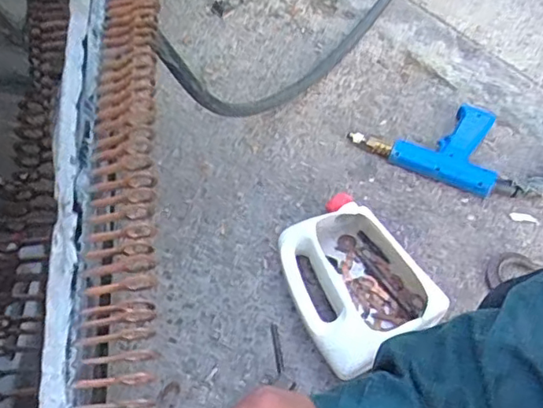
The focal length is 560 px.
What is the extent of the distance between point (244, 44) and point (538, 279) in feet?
2.741

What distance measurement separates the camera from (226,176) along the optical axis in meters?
0.958

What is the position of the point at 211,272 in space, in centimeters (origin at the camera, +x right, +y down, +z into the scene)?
(-9.5, 10.7, 87.3)

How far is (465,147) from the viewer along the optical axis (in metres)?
0.927

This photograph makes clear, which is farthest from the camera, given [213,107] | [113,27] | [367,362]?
[213,107]

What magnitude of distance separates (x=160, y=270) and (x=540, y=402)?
2.038ft

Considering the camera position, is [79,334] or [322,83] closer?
[79,334]

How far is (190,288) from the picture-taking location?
0.858m

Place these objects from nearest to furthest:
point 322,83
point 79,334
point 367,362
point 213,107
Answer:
point 79,334, point 367,362, point 213,107, point 322,83

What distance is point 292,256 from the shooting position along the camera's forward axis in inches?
32.06

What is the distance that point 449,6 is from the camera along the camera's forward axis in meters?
1.111

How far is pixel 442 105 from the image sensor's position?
1.009m

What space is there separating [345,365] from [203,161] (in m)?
0.436

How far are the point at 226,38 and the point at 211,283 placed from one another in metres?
0.523

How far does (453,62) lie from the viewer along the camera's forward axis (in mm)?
1045

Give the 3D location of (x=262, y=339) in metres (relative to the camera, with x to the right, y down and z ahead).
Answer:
(-0.013, 0.199, 0.817)

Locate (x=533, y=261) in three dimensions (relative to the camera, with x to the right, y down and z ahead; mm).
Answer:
(403, 88, 853)

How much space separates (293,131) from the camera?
39.18 inches

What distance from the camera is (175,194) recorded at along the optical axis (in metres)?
0.946

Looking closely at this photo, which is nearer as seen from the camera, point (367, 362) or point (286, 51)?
point (367, 362)

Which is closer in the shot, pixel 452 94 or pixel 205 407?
pixel 205 407

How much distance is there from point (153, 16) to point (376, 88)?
1.939 ft

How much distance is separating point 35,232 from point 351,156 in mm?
641
